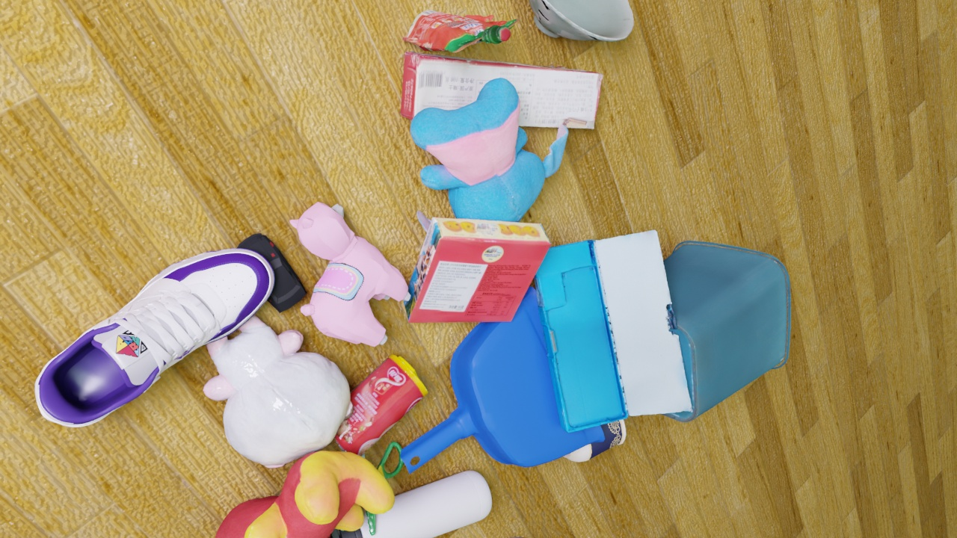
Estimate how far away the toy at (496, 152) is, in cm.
81.0
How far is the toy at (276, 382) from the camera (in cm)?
74.7
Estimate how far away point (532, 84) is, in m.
0.82
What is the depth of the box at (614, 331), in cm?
90.7
